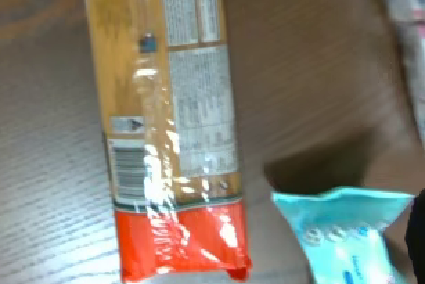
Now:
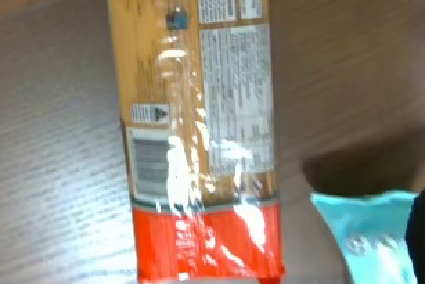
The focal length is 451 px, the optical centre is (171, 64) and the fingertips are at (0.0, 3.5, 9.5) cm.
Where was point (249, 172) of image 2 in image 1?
[215, 174]
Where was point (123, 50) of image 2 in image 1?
[103, 71]
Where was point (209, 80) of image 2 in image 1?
[177, 94]
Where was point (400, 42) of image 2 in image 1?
[342, 59]
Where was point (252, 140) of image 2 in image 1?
[216, 145]
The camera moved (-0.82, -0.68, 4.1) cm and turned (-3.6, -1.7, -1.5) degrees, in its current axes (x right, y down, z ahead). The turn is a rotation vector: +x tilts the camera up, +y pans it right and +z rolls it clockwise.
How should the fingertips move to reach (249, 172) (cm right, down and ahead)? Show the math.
Match in image 1: (215, 174)
Lens distortion: small
Without the rotation = (215, 174) rotated by (3.6, 1.7, 1.5) degrees = (225, 146)
Shift in y = 146 - 172 = -26 px
Pixels from centre = 146 - 64 = 82 px
Depth = (focal length · move down - pixels from centre · move ahead) / shift = (451 · (-0.68) - 82 · 4.1) / (-26) = (-306.68 - 336.2) / (-26) = -642.88 / (-26) = 24.7 cm
Right of the camera = (x - centre x) · depth / focal length = (249 - 171) · 24.7 / 451 = 4.3 cm
Down from the camera = (y - centre y) · depth / focal length = (172 - 64) · 24.7 / 451 = 5.9 cm
From the fingertips = (right, down, depth) - fingertips = (4.3, 5.9, 24.7) - (0.0, 3.5, 9.5) = (4.3, 2.4, 15.2) cm
Between the fingers? no
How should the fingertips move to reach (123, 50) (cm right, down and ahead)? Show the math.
Match in image 1: (103, 71)
Lens distortion: small
Without the rotation = (103, 71) rotated by (3.6, 1.7, 1.5) degrees = (117, 41)
Shift in y = 41 - 50 = -9 px, too small to triangulate
Estimated depth ≈ 23.7 cm
Right of the camera = (x - centre x) · depth / focal length = (123 - 171) · 23.7 / 451 = -2.5 cm
Down from the camera = (y - centre y) · depth / focal length = (50 - 64) · 23.7 / 451 = -0.7 cm
From the fingertips = (right, down, depth) - fingertips = (-2.5, -0.7, 23.7) - (0.0, 3.5, 9.5) = (-2.5, -4.2, 14.2) cm
Between the fingers? no
